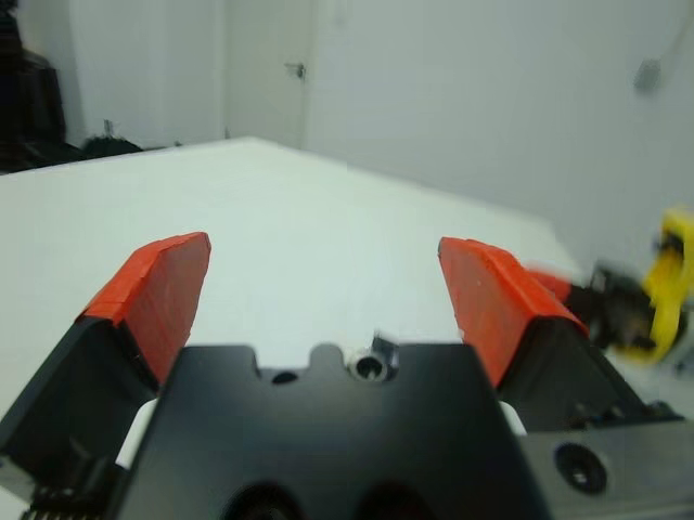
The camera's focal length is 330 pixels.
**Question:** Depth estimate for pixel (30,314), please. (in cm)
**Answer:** Approximately 23.6cm.

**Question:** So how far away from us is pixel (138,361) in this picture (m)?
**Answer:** Its depth is about 0.080m.

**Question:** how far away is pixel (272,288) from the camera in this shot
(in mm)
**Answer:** The camera is 337mm from pixel (272,288).

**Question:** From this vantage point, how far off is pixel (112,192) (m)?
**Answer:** About 0.469m.

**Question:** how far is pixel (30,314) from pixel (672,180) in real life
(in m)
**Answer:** Looks like 1.730m.

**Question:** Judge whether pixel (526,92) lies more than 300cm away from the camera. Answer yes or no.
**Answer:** no

